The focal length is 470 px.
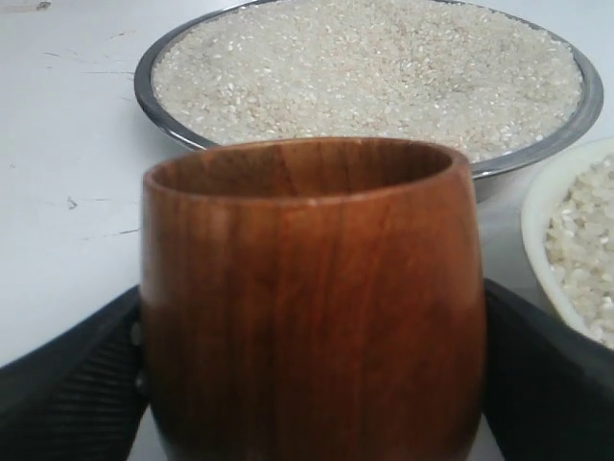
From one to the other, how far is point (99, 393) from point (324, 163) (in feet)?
0.248

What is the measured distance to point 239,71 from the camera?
0.778ft

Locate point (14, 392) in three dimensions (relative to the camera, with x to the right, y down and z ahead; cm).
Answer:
(-4.2, 2.6, 6.8)

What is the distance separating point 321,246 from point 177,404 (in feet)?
0.130

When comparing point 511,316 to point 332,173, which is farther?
point 332,173

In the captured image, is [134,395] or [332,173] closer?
[134,395]

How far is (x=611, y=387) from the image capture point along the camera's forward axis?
2.66 inches

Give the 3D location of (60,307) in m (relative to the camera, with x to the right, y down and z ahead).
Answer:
(-0.088, 0.035, 0.171)

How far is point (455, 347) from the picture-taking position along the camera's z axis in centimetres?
8.1

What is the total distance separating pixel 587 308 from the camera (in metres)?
0.109

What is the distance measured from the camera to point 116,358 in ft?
0.291

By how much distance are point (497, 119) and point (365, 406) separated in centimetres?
16.8

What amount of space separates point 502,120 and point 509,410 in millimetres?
144

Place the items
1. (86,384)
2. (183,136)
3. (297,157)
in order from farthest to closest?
(183,136)
(297,157)
(86,384)

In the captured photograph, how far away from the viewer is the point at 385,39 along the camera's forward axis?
0.930ft

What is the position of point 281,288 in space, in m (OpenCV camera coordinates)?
(-0.004, 0.011, 0.069)

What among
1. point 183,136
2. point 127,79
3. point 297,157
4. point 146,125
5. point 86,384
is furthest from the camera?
point 127,79

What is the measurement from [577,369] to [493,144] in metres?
0.132

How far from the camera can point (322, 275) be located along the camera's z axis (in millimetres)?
68

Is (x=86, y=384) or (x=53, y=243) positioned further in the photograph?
(x=53, y=243)

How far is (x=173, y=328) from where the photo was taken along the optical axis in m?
0.079

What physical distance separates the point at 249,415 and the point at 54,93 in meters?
0.297

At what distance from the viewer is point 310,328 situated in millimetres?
70
